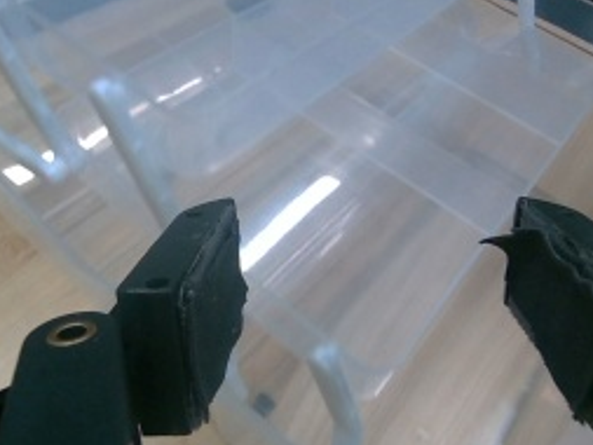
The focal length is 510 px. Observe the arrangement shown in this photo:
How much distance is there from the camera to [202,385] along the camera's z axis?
8.1 cm

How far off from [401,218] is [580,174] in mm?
183

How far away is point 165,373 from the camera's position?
0.259 ft

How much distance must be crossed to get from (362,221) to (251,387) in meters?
0.138

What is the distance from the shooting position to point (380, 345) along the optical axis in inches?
12.18

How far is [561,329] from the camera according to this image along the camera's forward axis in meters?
0.083

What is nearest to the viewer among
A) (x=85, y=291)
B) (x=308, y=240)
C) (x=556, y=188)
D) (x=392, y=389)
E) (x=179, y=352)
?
(x=179, y=352)

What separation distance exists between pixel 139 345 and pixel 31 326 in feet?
0.860

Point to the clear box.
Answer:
[312, 115]

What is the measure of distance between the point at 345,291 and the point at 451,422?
0.102 meters

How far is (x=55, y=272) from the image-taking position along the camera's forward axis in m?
0.325

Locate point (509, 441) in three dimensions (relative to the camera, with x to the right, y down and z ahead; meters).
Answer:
(0.124, 0.128, 0.281)

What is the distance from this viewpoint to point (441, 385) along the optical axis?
29.8 cm

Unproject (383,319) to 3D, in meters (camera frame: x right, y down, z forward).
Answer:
(0.056, 0.062, 0.320)

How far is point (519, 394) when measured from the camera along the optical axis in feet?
0.979

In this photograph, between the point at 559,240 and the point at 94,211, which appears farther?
the point at 94,211

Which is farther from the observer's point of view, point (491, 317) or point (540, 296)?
point (491, 317)

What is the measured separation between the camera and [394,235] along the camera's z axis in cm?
35.6
